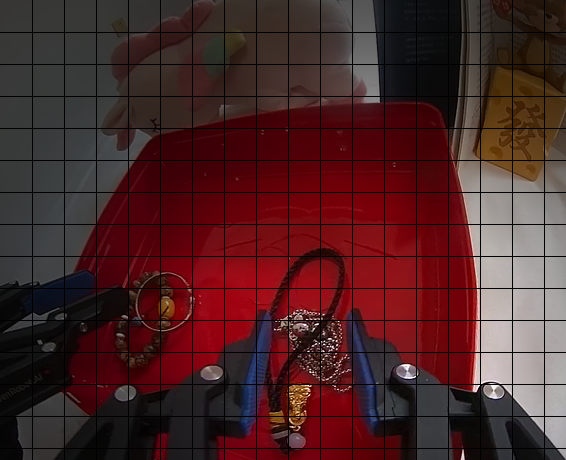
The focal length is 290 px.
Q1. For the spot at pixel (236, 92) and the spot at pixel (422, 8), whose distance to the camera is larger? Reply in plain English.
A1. The spot at pixel (236, 92) is more distant.

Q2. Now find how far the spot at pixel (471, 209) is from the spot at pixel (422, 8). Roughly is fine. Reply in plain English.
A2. Around 0.16m.

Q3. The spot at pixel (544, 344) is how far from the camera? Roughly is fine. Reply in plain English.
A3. It's about 0.12m away.

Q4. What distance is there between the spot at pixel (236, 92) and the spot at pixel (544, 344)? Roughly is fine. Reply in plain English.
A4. Around 0.34m, point to point.

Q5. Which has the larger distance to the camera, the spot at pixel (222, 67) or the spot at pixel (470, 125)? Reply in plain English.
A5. Looks like the spot at pixel (222, 67).

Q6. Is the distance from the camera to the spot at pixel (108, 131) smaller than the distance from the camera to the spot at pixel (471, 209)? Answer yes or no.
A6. No

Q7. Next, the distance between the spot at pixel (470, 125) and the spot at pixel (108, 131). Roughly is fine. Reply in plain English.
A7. Somewhere around 0.35m.

